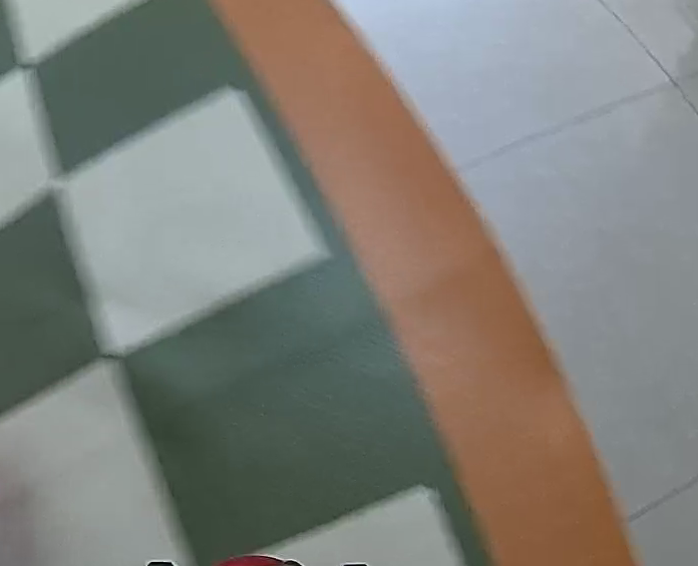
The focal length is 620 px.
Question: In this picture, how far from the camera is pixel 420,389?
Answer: 17.3 cm

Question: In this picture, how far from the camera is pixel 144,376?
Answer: 18.4 cm

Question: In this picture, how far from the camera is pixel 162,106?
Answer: 21.7 cm

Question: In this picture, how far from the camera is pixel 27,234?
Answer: 20.9 cm

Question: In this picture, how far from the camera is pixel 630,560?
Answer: 14.9 cm

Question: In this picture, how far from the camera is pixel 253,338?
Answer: 18.4 cm

